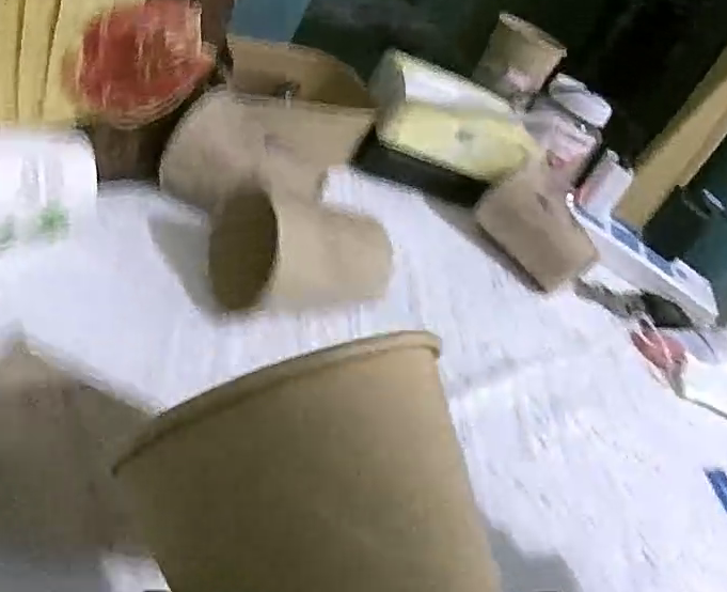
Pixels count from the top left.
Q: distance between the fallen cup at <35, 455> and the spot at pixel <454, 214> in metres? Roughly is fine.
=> 0.42 m
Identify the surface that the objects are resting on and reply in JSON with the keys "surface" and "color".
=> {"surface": "covered tabletop", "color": "white"}
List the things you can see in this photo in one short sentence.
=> There are several brown paper cups, a yellow and white block-shaped item, a white-lidded jar, a white power strip and a red object on a white surface.
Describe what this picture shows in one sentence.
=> A blurry, tilted close-up shows a brown paper cup in the foreground, with more cups and assorted items scattered behind it.
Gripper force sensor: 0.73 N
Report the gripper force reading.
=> 0.73 N
